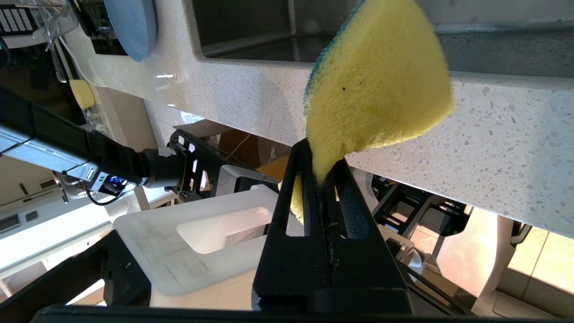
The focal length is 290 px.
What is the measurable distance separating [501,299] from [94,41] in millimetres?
1617

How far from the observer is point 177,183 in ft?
2.102

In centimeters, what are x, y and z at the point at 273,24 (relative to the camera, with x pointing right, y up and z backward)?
(-2.9, 26.0, -55.5)

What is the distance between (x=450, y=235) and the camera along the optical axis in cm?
94.0

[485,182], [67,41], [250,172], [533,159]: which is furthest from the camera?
[67,41]

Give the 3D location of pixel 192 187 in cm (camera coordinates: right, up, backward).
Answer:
(-21.4, -6.1, -64.0)

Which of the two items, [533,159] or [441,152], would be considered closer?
[533,159]

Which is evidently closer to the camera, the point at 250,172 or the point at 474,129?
the point at 474,129

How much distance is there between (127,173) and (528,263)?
130.6 cm

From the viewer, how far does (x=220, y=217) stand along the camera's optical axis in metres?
0.383

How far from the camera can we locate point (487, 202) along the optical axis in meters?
0.225

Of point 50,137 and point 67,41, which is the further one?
point 67,41

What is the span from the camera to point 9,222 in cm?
267.0

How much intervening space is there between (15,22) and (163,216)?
1179mm

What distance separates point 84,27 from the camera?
0.808m

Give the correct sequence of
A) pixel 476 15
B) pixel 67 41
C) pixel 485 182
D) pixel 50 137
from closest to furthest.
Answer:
1. pixel 485 182
2. pixel 476 15
3. pixel 50 137
4. pixel 67 41

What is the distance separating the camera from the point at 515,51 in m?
0.254

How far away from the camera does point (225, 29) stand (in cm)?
49.4

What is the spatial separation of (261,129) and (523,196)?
0.297 m

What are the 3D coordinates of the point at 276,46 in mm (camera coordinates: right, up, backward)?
(-21, 187, -479)

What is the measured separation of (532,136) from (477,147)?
0.033 m

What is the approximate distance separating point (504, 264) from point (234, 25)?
1.008 metres

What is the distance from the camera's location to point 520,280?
41.29 inches
